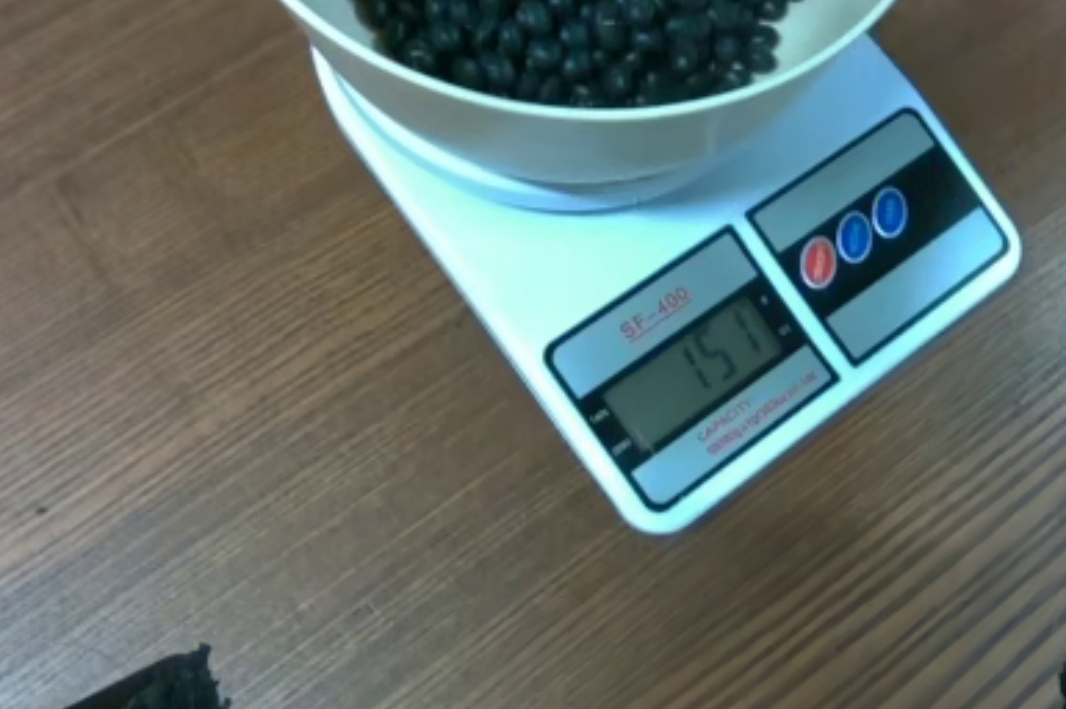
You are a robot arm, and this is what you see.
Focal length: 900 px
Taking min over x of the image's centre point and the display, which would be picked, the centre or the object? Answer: the centre
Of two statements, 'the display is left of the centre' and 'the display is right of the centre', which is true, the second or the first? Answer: the second
